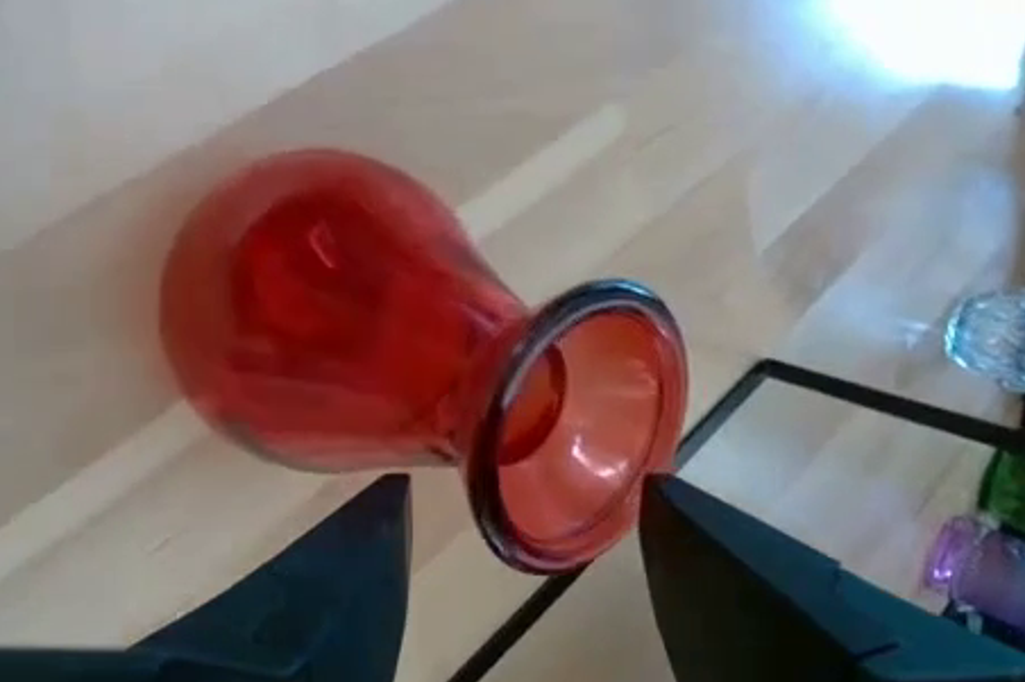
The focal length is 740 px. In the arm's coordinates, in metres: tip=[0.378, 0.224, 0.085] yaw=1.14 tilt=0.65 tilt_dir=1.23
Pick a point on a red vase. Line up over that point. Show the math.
Red vase: pixel (361, 354)
Where the gripper would land: (523, 502)
Gap right in the picture ≈ -0.005 m
Gap up in the picture ≈ 0.016 m
Picture right, in the arm's axes = (cos(yaw), sin(yaw)) = (cos(1.14), sin(1.14)) = (0.418, 0.909)
Picture up, in the arm's axes = (-sin(yaw), cos(yaw)) = (-0.909, 0.418)
Move = gap right × picture right + gap up × picture up = -0.005 × (0.418, 0.909) + 0.016 × (-0.909, 0.418) = (-0.017, 0.002) m
Goal = tip + move = (0.378, 0.224) + (-0.017, 0.002) = (0.361, 0.226) m
Length of the move = √((-0.017)² + 0.002²) = 0.017 m
Lined up to begin with (within 0.02 m)? 0.017 < 0.02, so yes
